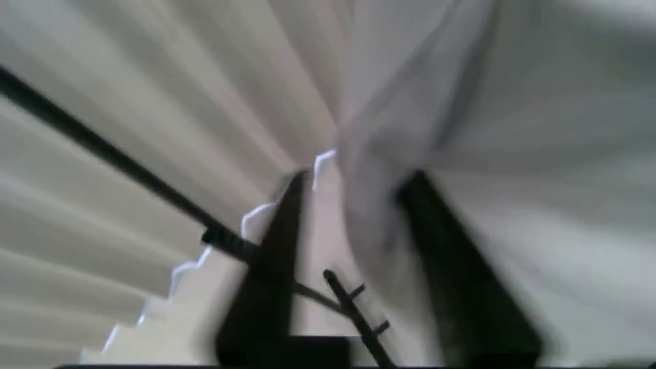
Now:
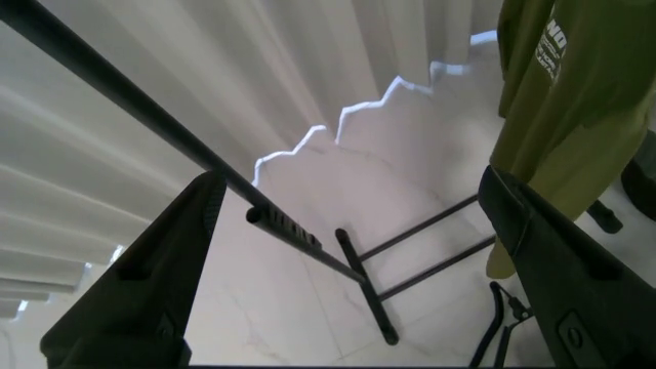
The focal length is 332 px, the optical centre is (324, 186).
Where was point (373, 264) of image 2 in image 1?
[364, 300]
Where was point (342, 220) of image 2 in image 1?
[329, 262]
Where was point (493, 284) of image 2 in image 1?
hidden
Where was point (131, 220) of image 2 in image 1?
[122, 293]
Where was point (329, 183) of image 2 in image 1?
[311, 227]
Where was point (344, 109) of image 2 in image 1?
[317, 156]
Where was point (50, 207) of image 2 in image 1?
[39, 287]
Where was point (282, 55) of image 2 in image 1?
[247, 114]
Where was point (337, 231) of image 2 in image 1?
[326, 271]
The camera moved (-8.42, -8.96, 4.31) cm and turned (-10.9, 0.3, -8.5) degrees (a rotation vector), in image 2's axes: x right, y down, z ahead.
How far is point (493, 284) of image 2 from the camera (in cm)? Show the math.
In image 1: hidden, so can't triangulate
Depth by eye ≈ 99.0 cm
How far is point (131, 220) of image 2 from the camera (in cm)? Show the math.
In image 1: (122, 293)
Lens distortion: small
With the camera's turn undone = (122, 293) rotated by (10.9, -0.3, 8.5) degrees = (118, 197)
Shift in y = 197 - 220 = -23 px
Pixels from centre = 197 - 186 = 11 px
Depth = (focal length * move down - pixels from centre * move ahead) / shift = (332 * (-8.96) - 11 * 4.31) / (-23) = (-2974.72 - 47.41) / (-23) = -3022.13 / (-23) = 131.4 cm
